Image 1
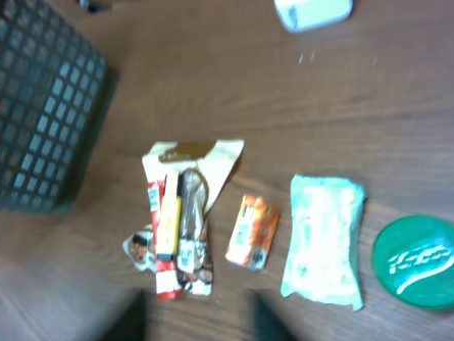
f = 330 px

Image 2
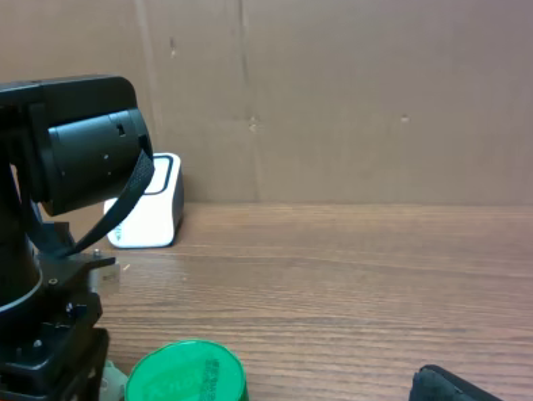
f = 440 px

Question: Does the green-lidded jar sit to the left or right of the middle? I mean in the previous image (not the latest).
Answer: Right.

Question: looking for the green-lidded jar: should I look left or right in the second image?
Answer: Left.

